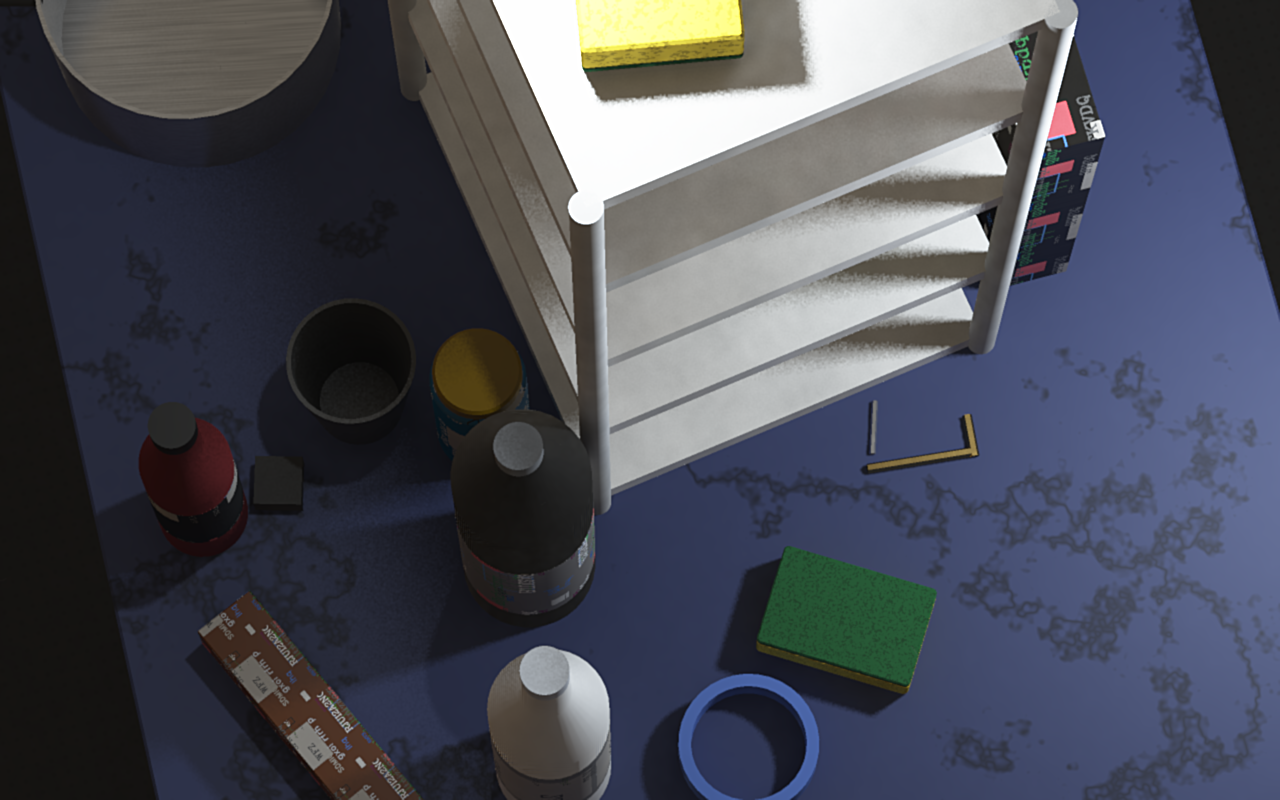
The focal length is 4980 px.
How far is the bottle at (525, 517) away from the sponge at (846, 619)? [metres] 0.31
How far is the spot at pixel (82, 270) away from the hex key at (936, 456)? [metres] 0.59
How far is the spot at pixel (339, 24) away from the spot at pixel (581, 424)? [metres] 0.42
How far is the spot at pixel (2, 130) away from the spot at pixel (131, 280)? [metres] 0.99
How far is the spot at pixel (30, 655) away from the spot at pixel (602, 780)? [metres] 1.09
